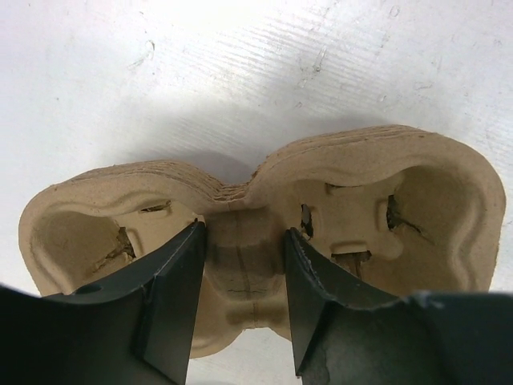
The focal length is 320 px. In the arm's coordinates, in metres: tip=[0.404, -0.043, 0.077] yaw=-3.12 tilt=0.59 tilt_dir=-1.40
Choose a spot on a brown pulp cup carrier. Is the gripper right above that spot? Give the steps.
Brown pulp cup carrier: pixel (416, 208)
Spot straight below the gripper: (244, 232)
Error right in the picture ≈ 0.082 m
Error up in the picture ≈ 0.011 m
Picture right, in the arm's axes = (cos(yaw), sin(yaw)) = (cos(-3.12), sin(-3.12)) = (-1.000, -0.022)
Picture up, in the arm's axes = (-sin(yaw), cos(yaw)) = (0.022, -1.000)
Move = error right * picture right + error up * picture up = 0.082 * (-1.000, -0.022) + 0.011 * (0.022, -1.000) = (-0.082, -0.013) m
Target = tip + move = (0.404, -0.043) + (-0.082, -0.013) = (0.322, -0.056) m
Distance to move = sqrt((-0.082)^2 + (-0.013)^2) = 0.083 m
Lined up (within 0.02 m)? 0.083 >= 0.02, so no
